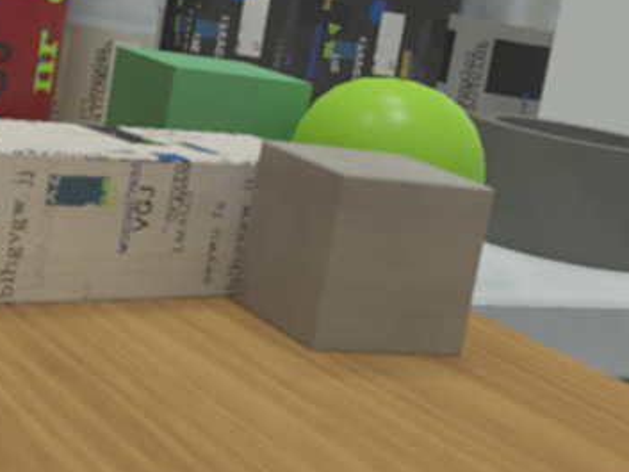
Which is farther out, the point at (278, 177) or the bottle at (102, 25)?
the bottle at (102, 25)

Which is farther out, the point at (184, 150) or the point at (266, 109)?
the point at (266, 109)

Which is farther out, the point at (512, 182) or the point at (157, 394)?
the point at (512, 182)

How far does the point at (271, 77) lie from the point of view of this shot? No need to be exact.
526 mm

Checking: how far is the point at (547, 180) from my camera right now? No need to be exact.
580 mm

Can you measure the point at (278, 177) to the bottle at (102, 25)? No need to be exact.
254 mm

